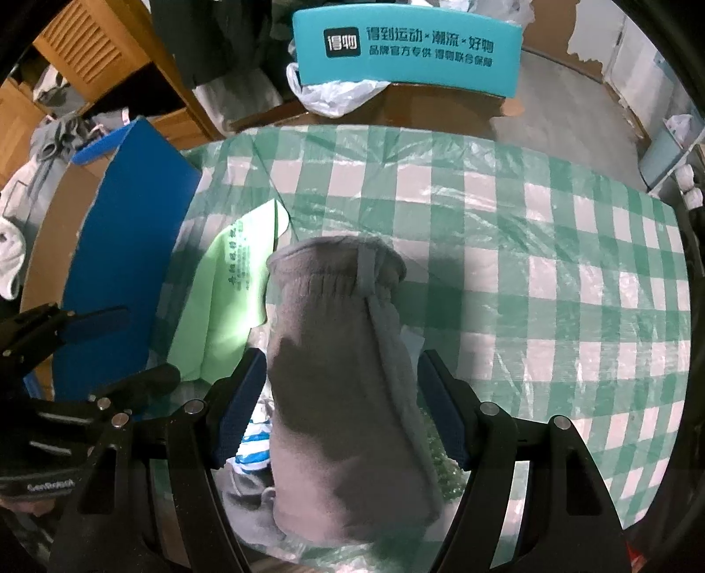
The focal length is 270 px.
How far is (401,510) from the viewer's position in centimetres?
10.3

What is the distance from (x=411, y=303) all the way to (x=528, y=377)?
0.385ft

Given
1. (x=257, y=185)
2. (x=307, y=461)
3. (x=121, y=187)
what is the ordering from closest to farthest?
(x=307, y=461) → (x=121, y=187) → (x=257, y=185)

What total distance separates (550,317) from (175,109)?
1006mm

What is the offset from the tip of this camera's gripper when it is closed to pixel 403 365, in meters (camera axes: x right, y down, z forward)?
(0.035, 0.010, 0.021)

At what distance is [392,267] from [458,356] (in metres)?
0.090

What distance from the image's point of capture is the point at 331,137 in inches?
9.07

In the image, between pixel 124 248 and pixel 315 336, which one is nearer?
pixel 315 336

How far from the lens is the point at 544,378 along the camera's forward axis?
0.166 meters

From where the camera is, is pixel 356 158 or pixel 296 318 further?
pixel 356 158

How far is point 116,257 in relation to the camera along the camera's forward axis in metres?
0.174

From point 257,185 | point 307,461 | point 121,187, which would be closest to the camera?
point 307,461

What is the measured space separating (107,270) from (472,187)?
32.0 centimetres

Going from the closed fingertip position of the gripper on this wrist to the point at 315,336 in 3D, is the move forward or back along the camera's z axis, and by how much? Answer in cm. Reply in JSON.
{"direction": "forward", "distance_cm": 1.9}

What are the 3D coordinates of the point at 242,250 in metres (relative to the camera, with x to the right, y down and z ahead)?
(-0.083, -0.029, 0.216)

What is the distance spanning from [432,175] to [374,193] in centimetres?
5.4

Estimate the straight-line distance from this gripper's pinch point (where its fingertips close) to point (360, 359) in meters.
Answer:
0.018

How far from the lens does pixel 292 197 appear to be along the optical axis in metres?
0.232

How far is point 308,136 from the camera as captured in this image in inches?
9.24

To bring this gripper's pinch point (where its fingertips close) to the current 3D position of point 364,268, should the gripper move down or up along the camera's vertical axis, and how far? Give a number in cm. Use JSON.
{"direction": "up", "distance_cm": 4.6}

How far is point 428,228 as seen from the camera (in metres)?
0.210

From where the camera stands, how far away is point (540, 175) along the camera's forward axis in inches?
7.39

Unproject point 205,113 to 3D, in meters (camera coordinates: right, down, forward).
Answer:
(-0.417, -0.525, 0.634)

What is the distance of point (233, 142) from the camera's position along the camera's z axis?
0.246 meters

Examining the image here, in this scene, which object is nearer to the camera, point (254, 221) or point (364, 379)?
point (364, 379)

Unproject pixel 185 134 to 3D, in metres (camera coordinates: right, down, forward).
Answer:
(-0.507, -0.492, 0.680)

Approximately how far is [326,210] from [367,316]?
0.114 m
